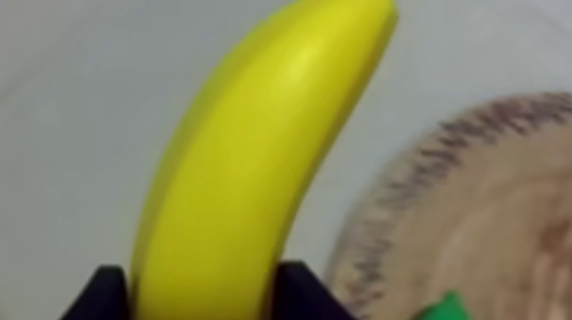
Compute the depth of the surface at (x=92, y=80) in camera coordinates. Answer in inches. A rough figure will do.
19 in
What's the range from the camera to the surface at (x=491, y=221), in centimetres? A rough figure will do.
39 cm
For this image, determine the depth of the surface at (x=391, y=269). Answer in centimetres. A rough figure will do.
38 cm
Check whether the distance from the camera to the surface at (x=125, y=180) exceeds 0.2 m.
yes
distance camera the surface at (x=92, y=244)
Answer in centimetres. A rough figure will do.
43 cm
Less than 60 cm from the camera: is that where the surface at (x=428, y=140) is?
yes
